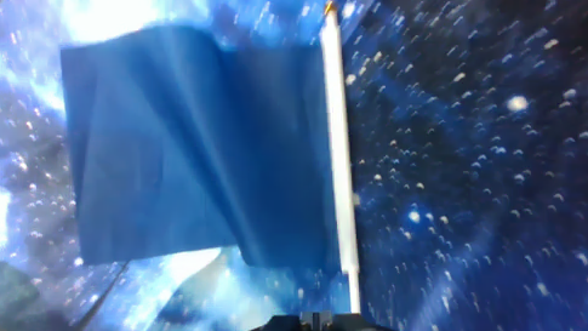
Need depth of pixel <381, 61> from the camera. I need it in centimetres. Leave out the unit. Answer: 32.7
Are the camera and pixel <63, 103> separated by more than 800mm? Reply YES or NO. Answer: NO.
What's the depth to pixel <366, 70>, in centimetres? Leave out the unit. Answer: 32.8
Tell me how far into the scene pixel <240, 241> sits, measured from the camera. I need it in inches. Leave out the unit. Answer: 11.9
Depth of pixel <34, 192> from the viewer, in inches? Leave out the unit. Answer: 13.7
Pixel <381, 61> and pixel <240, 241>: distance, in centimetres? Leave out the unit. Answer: 13.5
